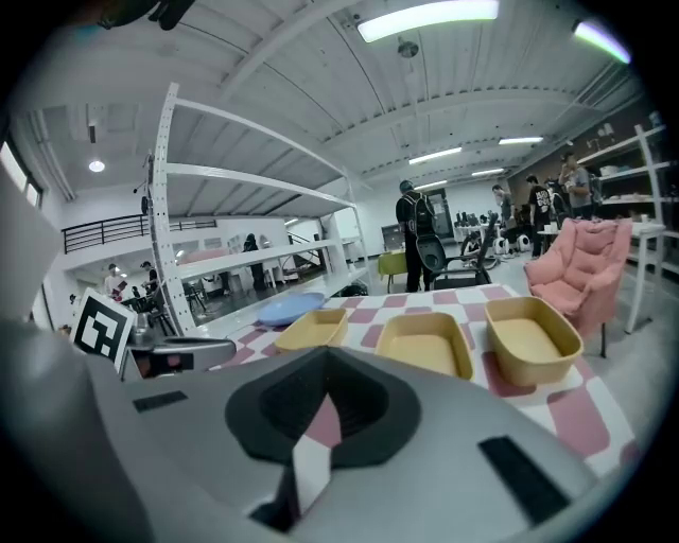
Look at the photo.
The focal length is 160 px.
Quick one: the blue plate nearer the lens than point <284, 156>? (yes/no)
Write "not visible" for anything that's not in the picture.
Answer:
Yes.
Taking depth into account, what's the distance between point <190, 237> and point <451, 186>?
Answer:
Around 29.9ft.
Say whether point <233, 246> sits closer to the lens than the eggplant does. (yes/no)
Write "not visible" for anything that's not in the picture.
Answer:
not visible
